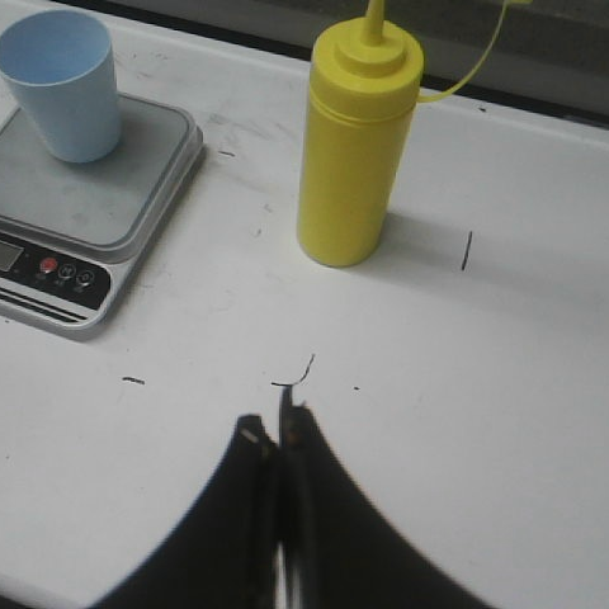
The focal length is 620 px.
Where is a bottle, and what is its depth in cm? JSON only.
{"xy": [366, 60], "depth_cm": 32.5}
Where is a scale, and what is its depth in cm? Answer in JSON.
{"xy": [42, 237], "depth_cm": 43.9}
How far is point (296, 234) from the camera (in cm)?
47.8
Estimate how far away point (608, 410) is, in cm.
40.5
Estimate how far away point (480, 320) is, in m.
0.441
